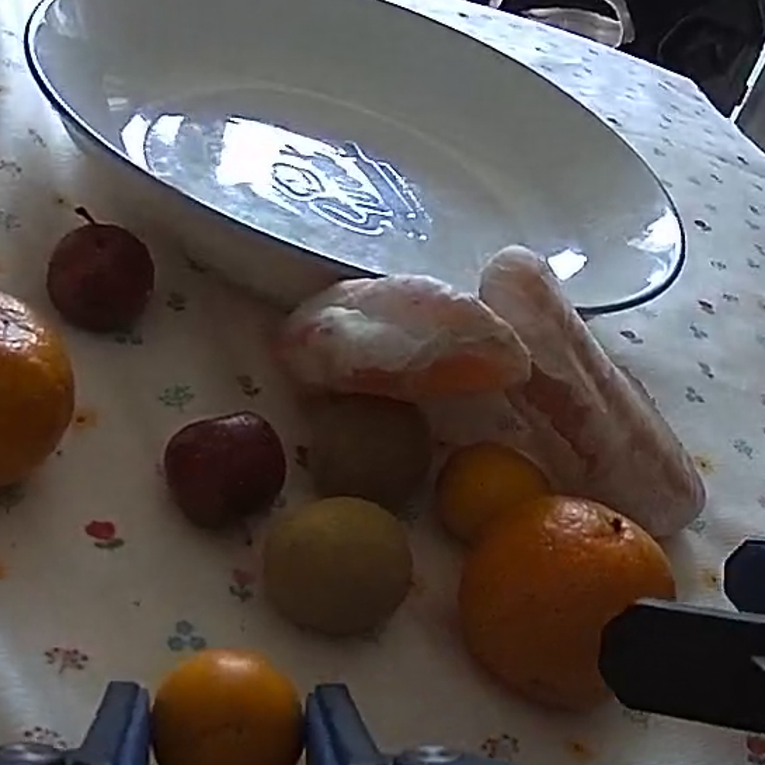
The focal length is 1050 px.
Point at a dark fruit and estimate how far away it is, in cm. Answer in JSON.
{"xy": [225, 470], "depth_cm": 20.4}
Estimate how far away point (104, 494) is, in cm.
21.3
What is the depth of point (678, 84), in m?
0.569
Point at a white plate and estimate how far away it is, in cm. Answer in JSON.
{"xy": [310, 129], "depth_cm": 34.7}
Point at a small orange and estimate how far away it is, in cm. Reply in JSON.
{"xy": [552, 573], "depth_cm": 18.9}
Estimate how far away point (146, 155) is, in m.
0.301
